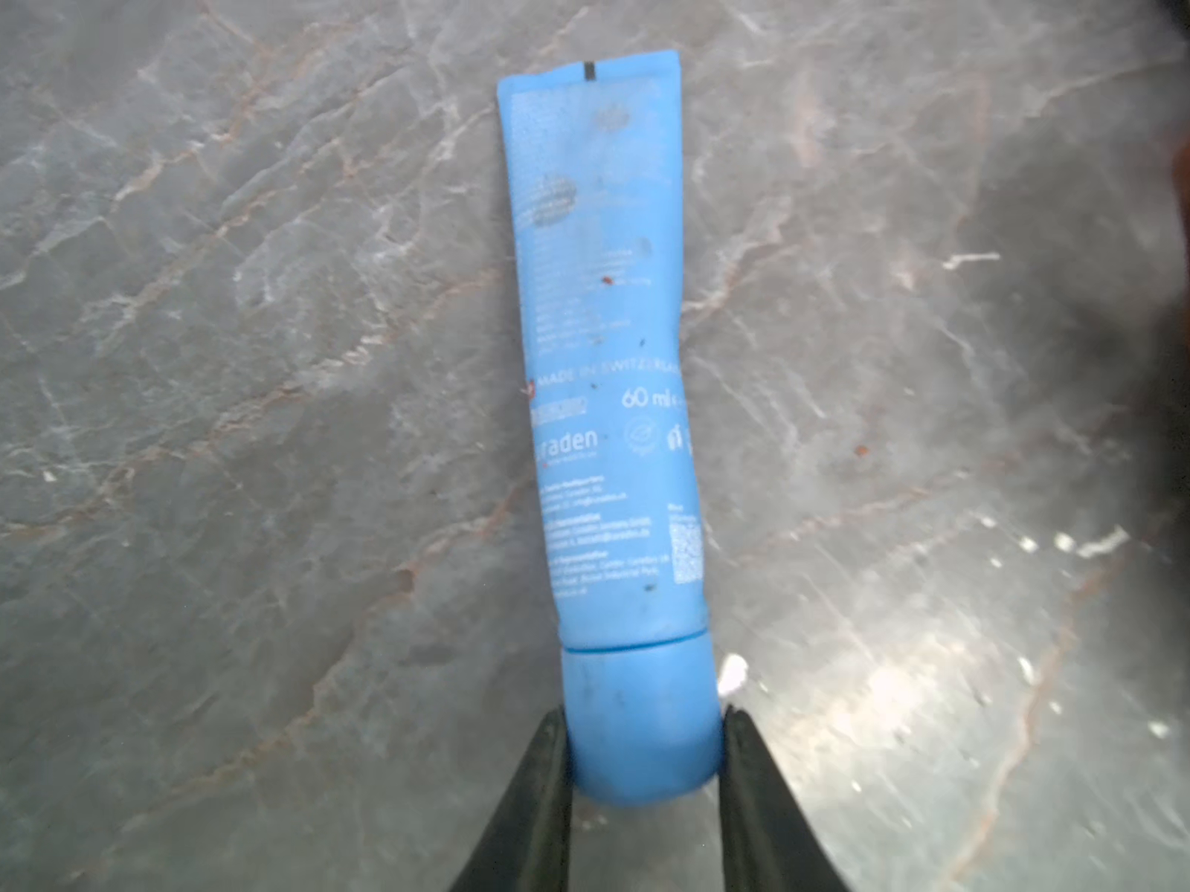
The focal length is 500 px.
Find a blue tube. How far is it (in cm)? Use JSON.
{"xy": [590, 119], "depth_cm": 11.0}
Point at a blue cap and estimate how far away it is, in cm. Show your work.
Pixel: (640, 695)
Opposite edges: (568, 731), (720, 712)
Apparent size = √((720 - 568)² + (731 - 712)²) = 153 px
True size ≈ 2.6 cm
Depth = focal length · true size / apparent size = 500 · 2.6 / 153 = 8.5 cm
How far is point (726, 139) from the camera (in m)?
0.130
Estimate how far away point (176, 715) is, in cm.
10.4
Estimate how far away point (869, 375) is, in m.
0.125
